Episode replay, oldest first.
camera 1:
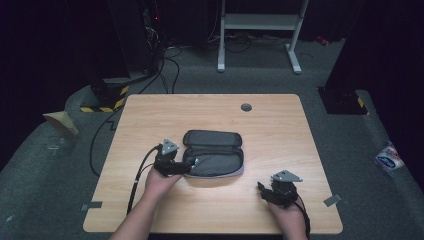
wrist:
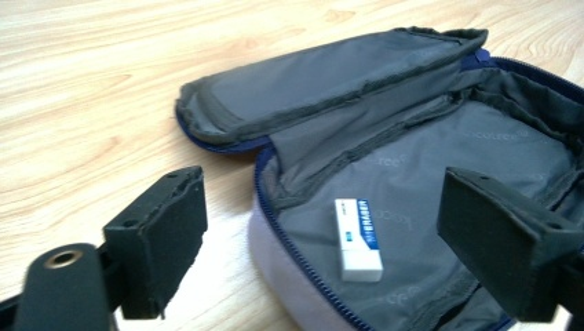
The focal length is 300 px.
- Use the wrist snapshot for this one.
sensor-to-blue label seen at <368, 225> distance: 15.3 centimeters
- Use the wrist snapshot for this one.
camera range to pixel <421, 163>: 19.3 centimeters
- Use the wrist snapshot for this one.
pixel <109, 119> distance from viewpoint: 20.8 centimeters
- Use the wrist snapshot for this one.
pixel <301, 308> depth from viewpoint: 12.3 centimeters
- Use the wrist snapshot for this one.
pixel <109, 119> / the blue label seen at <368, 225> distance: 18.7 centimeters
